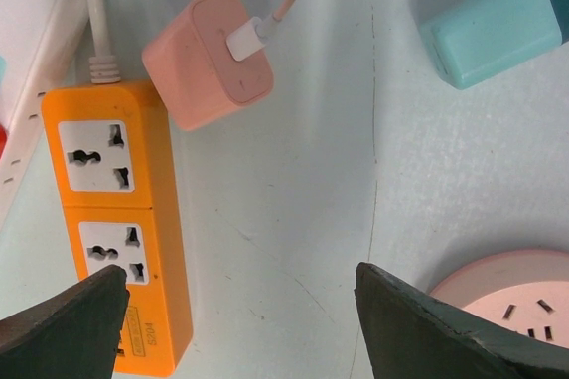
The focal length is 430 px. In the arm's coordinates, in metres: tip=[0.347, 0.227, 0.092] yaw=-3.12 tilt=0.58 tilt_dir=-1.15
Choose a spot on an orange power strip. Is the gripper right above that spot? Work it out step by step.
Orange power strip: at (120, 231)
Going straight down, the gripper lands at: (278, 206)
Error right in the image ≈ -0.072 m
Error up in the image ≈ -0.008 m
Image right, in the arm's axes = (cos(yaw), sin(yaw)) = (cos(-3.12), sin(-3.12)) = (-1.000, -0.022)
Image up, in the arm's axes = (-sin(yaw), cos(yaw)) = (0.022, -1.000)
Move = error right · image right + error up · image up = -0.072 · (-1.000, -0.022) + (-0.008) · (0.022, -1.000) = (0.072, 0.010) m
Target = tip + move = (0.347, 0.227) + (0.072, 0.010) = (0.419, 0.237) m
Length of the move = √(0.072² + 0.010²) = 0.073 m
Lined up (within 0.02 m)? 0.073 ≥ 0.02, so no
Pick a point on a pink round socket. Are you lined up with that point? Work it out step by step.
Pink round socket: at (548, 302)
Going straight down, the gripper lands at: (278, 206)
Error right in the image ≈ 0.120 m
Error up in the image ≈ -0.026 m
Image right, in the arm's axes = (cos(yaw), sin(yaw)) = (cos(-3.12), sin(-3.12)) = (-1.000, -0.022)
Image up, in the arm's axes = (-sin(yaw), cos(yaw)) = (0.022, -1.000)
Move = error right · image right + error up · image up = 0.120 · (-1.000, -0.022) + (-0.026) · (0.022, -1.000) = (-0.121, 0.023) m
Target = tip + move = (0.347, 0.227) + (-0.121, 0.023) = (0.226, 0.250) m
Length of the move = √((-0.121)² + 0.023²) = 0.123 m
Lined up (within 0.02 m)? 0.123 ≥ 0.02, so no
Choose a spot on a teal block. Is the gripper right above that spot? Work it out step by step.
Teal block: at (502, 29)
Going straight down, the gripper lands at: (278, 206)
Error right in the image ≈ 0.078 m
Error up in the image ≈ 0.079 m
Image right, in the arm's axes = (cos(yaw), sin(yaw)) = (cos(-3.12), sin(-3.12)) = (-1.000, -0.022)
Image up, in the arm's axes = (-sin(yaw), cos(yaw)) = (0.022, -1.000)
Move = error right · image right + error up · image up = 0.078 · (-1.000, -0.022) + 0.079 · (0.022, -1.000) = (-0.076, -0.081) m
Target = tip + move = (0.347, 0.227) + (-0.076, -0.081) = (0.271, 0.146) m
Length of the move = √((-0.076)² + (-0.081)²) = 0.111 m
Lined up (within 0.02 m)? 0.111 ≥ 0.02, so no
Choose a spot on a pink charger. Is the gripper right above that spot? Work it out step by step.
Pink charger: at (207, 61)
Going straight down, the gripper lands at: (278, 206)
Error right in the image ≈ -0.020 m
Error up in the image ≈ 0.069 m
Image right, in the arm's axes = (cos(yaw), sin(yaw)) = (cos(-3.12), sin(-3.12)) = (-1.000, -0.022)
Image up, in the arm's axes = (-sin(yaw), cos(yaw)) = (0.022, -1.000)
Move = error right · image right + error up · image up = -0.020 · (-1.000, -0.022) + 0.069 · (0.022, -1.000) = (0.022, -0.069) m
Target = tip + move = (0.347, 0.227) + (0.022, -0.069) = (0.369, 0.158) m
Length of the move = √(0.022² + (-0.069)²) = 0.072 m
Lined up (within 0.02 m)? 0.072 ≥ 0.02, so no
